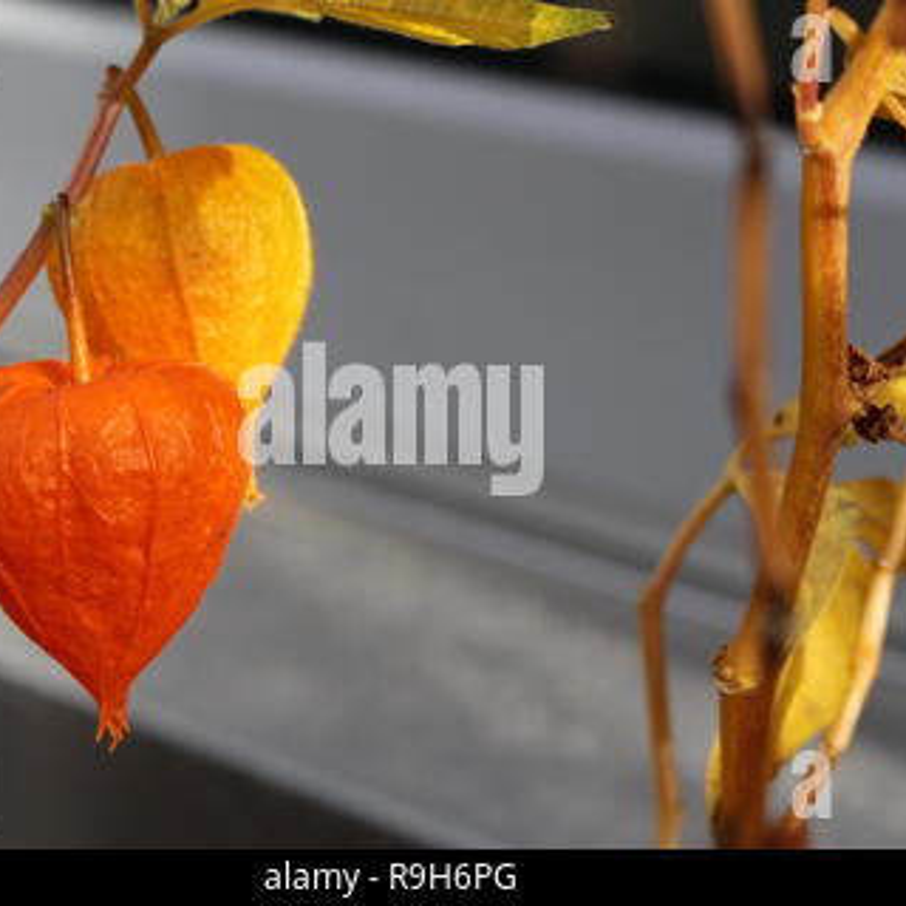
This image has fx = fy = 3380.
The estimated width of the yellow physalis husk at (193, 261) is 34mm.
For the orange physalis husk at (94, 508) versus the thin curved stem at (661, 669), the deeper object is the thin curved stem.
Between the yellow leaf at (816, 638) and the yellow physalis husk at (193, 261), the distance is 109mm.
